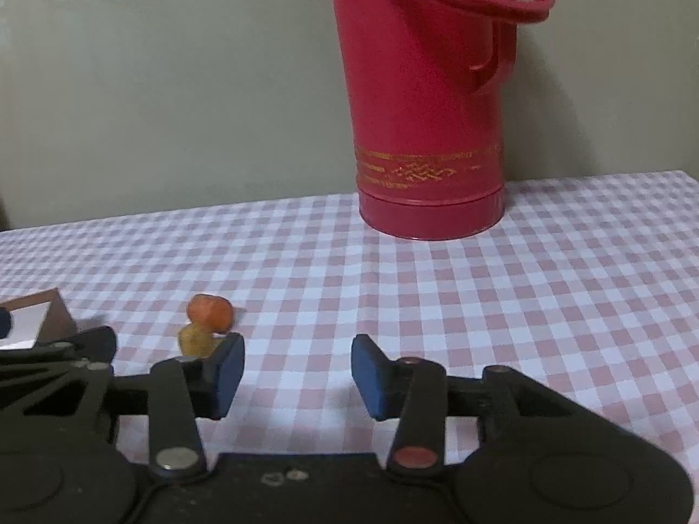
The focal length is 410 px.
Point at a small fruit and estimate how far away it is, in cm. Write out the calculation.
Location: (209, 310)
Edges: (187, 304), (234, 320)
Span in the image = sqrt((234 - 187)**2 + (320 - 304)**2) = 50 px
Real span ~ 3.6 cm
Distance from the camera = focal length * real span / span in the image = 410 * 3.6 / 50 = 29.5 cm
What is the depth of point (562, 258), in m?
0.29
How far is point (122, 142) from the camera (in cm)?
53.0
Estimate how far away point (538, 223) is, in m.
0.34
